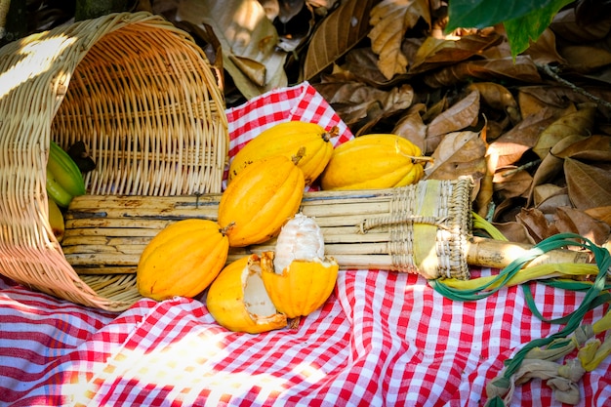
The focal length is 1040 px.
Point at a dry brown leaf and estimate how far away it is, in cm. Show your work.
Location: (485, 71)
Opposite edges: (424, 77), (536, 67)
Size in pixels = sqrt((536 - 424)**2 + (77 - 67)**2) = 112 px
Actual size ~ 18.0 cm
Depth = focal length * actual size / size in pixels = 1040 * 18.0 / 112 = 167.1 cm
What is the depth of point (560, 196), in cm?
147.6
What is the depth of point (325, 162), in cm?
150.4
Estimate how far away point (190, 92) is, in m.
1.586
